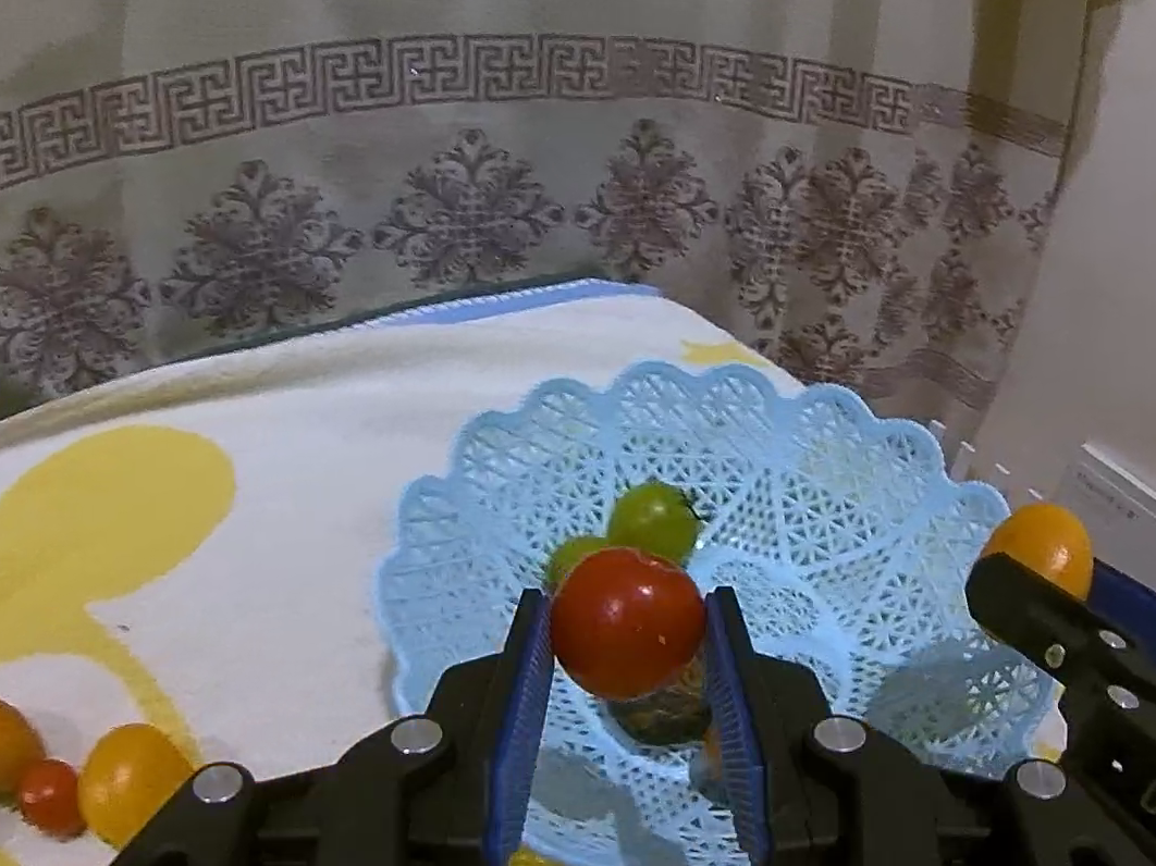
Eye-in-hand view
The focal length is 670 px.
Find the depth of the green fruit at [649, 517]. In centimeters, please. That's 24.5 centimeters.
Find the depth of the small red tomato at [625, 615]. In centimeters, please. That's 11.3 centimeters.
narrower than 4 centimeters, the small red tomato at [625, 615]? (Y/N) Y.
